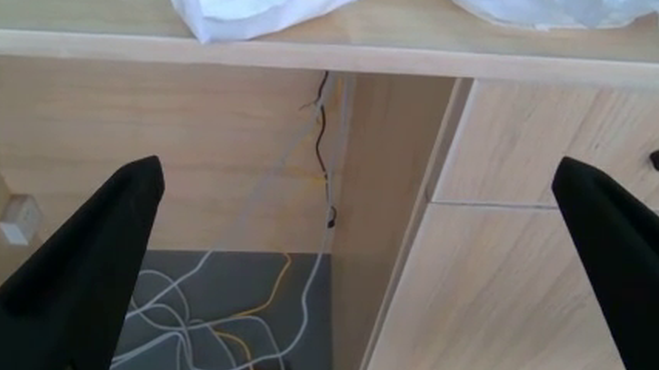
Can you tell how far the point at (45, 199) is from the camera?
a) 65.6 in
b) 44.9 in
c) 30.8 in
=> b
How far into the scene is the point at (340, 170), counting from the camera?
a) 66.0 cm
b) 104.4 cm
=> b
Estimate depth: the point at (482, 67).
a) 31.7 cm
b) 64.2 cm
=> a
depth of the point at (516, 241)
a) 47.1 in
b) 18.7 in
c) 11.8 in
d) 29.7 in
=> b
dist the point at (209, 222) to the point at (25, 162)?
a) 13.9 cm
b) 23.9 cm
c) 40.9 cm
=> c
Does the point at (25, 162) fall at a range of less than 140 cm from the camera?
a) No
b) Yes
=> b
